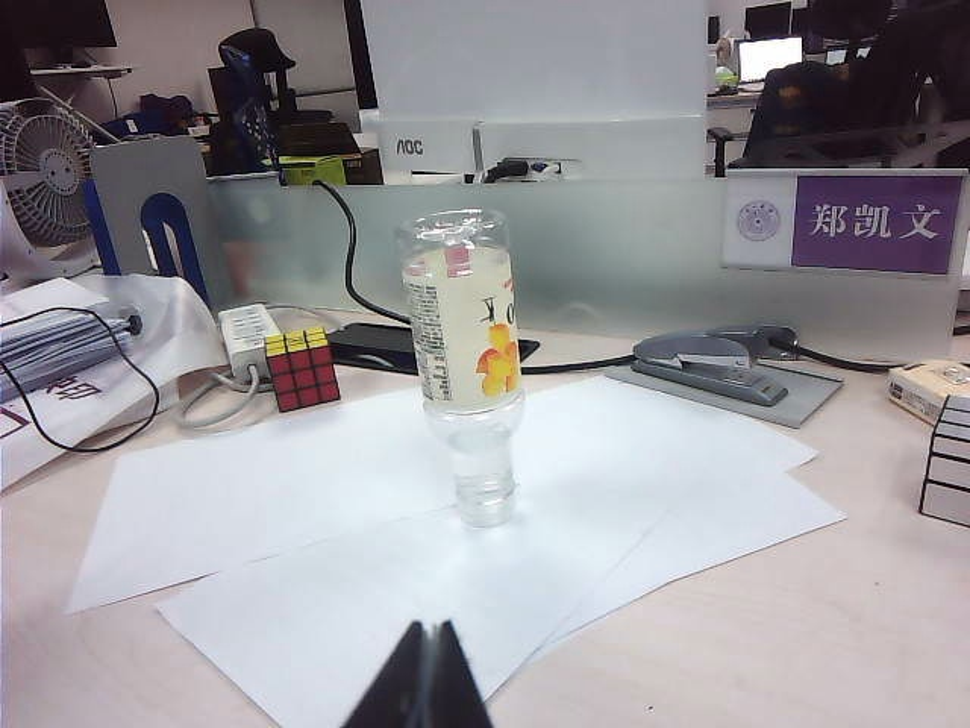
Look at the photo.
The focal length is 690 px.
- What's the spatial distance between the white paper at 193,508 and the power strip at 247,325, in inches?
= 11.9
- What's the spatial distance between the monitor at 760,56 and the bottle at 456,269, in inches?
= 166.1
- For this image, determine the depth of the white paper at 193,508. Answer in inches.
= 20.2
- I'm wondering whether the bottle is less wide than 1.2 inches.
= No
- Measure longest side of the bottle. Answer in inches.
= 8.0
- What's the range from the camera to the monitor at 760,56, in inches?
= 154.8
